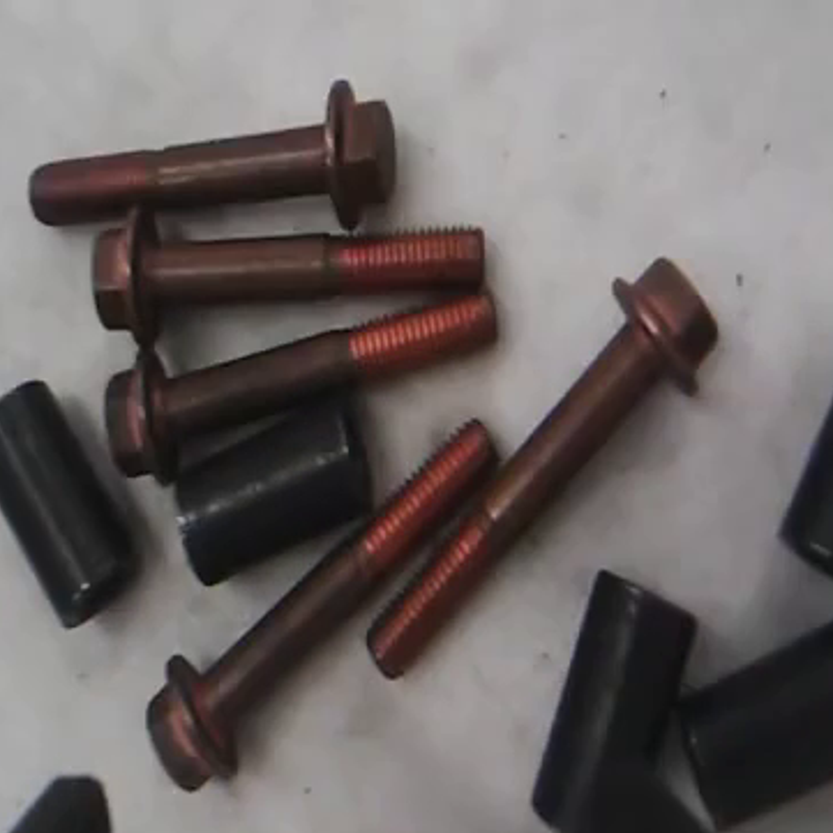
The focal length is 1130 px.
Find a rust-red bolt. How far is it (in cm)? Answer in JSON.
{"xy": [155, 409], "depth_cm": 19.8}
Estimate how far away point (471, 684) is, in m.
0.192
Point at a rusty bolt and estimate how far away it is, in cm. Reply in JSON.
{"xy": [146, 275], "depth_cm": 20.1}
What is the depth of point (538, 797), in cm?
18.6
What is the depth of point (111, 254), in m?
0.198
